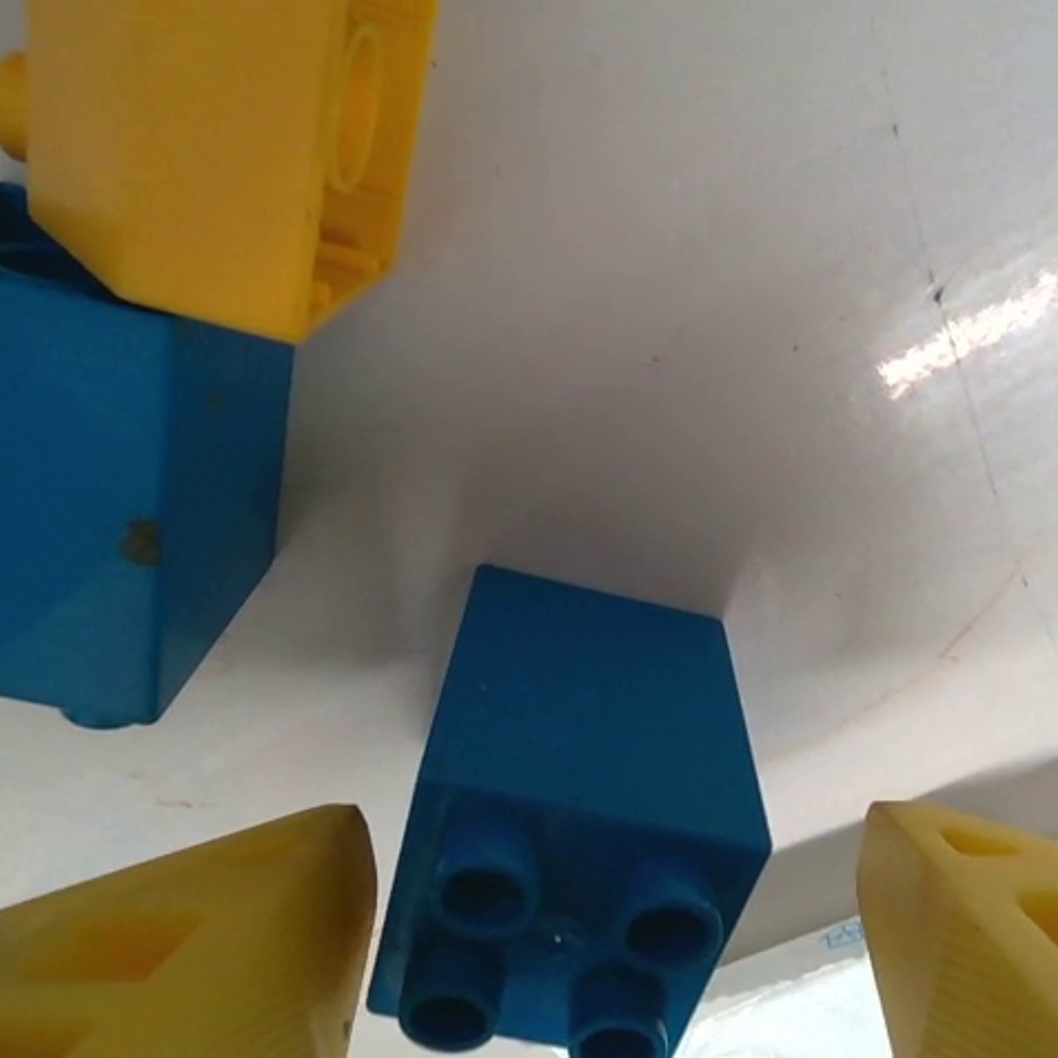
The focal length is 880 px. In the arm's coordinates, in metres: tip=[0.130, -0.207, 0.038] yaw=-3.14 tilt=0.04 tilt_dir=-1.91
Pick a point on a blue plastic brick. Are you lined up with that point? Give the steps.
Blue plastic brick: pixel (586, 846)
Where the gripper would land: (614, 849)
Error right in the picture: about -0.002 m
Error up in the picture: about 0.013 m
Picture right, in the arm's axes = (cos(yaw), sin(yaw)) = (cos(-3.14), sin(-3.14)) = (-1.000, -0.002)
Picture up, in the arm's axes = (-sin(yaw), cos(yaw)) = (0.002, -1.000)
Move = error right * picture right + error up * picture up = -0.002 * (-1.000, -0.002) + 0.013 * (0.002, -1.000) = (0.002, -0.013) m
Goal = tip + move = (0.130, -0.207) + (0.002, -0.013) = (0.132, -0.220) m
Length of the move = sqrt(0.002^2 + (-0.013)^2) = 0.013 m
Lined up (within 0.02 m)? 0.013 < 0.02, so yes
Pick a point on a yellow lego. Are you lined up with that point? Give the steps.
Yellow lego: pixel (216, 143)
Where the gripper would land: (614, 849)
Error right in the picture: about -0.026 m
Error up in the picture: about 0.070 m
Picture right, in the arm's axes = (cos(yaw), sin(yaw)) = (cos(-3.14), sin(-3.14)) = (-1.000, -0.002)
Picture up, in the arm's axes = (-sin(yaw), cos(yaw)) = (0.002, -1.000)
Move = error right * picture right + error up * picture up = -0.026 * (-1.000, -0.002) + 0.070 * (0.002, -1.000) = (0.026, -0.070) m
Goal = tip + move = (0.130, -0.207) + (0.026, -0.070) = (0.156, -0.277) m
Length of the move = sqrt(0.026^2 + (-0.070)^2) = 0.075 m
Lined up (within 0.02 m)? 0.075 >= 0.02, so no
